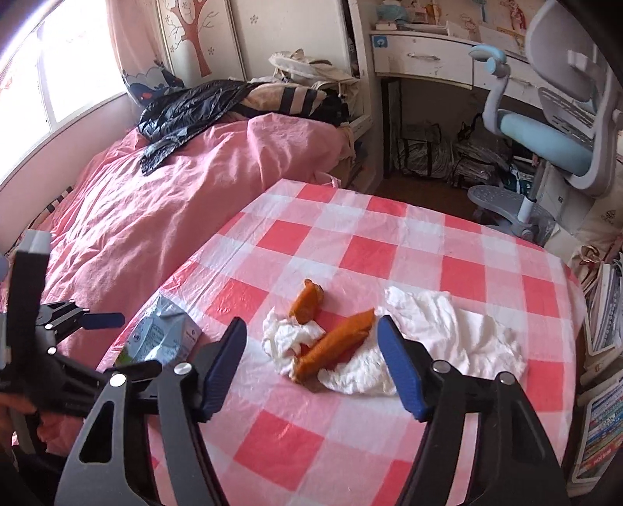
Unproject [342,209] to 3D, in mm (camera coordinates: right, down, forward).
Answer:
(44, -73, 329)

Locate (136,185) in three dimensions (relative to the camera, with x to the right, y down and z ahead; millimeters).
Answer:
(-398, -175, 420)

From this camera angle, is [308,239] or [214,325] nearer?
[214,325]

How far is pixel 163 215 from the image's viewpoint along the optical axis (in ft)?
1.036

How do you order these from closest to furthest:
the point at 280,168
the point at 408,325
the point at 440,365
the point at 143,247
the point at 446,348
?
1. the point at 440,365
2. the point at 446,348
3. the point at 408,325
4. the point at 143,247
5. the point at 280,168

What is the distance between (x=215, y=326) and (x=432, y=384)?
0.704 ft

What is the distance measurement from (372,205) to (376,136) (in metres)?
0.842

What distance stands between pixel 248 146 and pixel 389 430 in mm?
525

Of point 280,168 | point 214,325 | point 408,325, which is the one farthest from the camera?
point 280,168

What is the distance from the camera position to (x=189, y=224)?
1.051 ft

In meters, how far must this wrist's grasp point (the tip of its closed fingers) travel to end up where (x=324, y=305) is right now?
0.102

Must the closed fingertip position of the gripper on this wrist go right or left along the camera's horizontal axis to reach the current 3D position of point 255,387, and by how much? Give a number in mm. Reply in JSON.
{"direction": "left", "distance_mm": 49}

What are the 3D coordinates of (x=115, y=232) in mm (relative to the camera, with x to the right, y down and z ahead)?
(-332, -50, 305)

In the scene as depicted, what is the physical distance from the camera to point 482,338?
16.3 centimetres

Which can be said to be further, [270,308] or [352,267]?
[352,267]

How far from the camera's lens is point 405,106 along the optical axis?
1160 millimetres

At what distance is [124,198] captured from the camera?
372mm

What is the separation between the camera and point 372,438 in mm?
139

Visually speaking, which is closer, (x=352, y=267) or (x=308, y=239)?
(x=352, y=267)

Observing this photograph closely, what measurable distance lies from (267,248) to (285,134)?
0.328 meters

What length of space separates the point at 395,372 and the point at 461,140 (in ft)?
4.617

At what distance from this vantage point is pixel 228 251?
0.989ft

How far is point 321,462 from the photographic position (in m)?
0.131

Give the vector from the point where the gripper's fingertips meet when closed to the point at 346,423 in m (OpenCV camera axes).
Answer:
(0.026, 0.087, 0.022)

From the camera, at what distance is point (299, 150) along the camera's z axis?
460 millimetres

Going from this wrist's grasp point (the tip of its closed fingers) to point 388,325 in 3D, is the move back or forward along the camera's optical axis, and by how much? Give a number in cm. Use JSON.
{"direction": "back", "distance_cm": 2.7}

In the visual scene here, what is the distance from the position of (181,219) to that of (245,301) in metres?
0.177
